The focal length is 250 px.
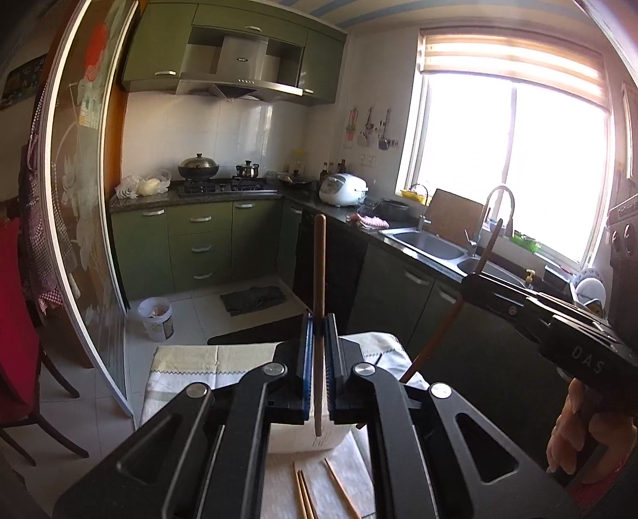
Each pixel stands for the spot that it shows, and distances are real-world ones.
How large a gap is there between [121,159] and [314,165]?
1.750 m

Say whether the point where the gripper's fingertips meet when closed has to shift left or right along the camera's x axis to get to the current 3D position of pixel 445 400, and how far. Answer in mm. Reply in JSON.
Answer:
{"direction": "right", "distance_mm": 40}

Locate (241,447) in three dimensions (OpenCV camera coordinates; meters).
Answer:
(-0.018, 0.045, 0.045)

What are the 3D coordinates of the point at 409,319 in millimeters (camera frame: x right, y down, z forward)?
(426, 268, 1057)

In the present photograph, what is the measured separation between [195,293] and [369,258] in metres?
1.364

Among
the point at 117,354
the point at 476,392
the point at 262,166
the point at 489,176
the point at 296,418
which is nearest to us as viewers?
the point at 296,418

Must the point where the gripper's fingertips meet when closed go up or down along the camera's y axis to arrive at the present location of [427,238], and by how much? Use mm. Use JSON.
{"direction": "up", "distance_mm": 173}

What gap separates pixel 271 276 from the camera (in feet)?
7.008

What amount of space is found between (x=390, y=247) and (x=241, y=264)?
4.037 ft

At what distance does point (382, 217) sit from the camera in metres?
1.553

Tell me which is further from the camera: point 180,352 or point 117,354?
point 117,354

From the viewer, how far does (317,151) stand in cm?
214.5

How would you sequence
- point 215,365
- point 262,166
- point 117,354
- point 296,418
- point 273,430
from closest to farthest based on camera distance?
point 296,418
point 273,430
point 215,365
point 117,354
point 262,166

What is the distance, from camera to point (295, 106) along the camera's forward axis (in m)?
2.071

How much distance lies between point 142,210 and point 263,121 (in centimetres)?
135.1

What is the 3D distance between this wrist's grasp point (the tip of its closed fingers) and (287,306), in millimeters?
1786

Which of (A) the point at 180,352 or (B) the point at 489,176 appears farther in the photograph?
(B) the point at 489,176

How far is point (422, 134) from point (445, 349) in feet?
4.721

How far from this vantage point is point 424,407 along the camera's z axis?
0.065 metres

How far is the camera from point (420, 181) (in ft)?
5.206

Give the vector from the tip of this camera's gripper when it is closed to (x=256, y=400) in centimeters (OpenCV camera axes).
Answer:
(-1.8, 0.7, -6.6)

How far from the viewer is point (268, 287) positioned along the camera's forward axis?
202.6 centimetres

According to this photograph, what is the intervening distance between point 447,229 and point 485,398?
3.157 ft

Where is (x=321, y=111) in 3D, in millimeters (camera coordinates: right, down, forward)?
(48, -1433, 2044)

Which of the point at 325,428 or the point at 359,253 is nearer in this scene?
the point at 325,428

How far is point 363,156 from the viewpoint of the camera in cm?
182.5

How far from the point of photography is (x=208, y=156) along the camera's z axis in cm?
182.2
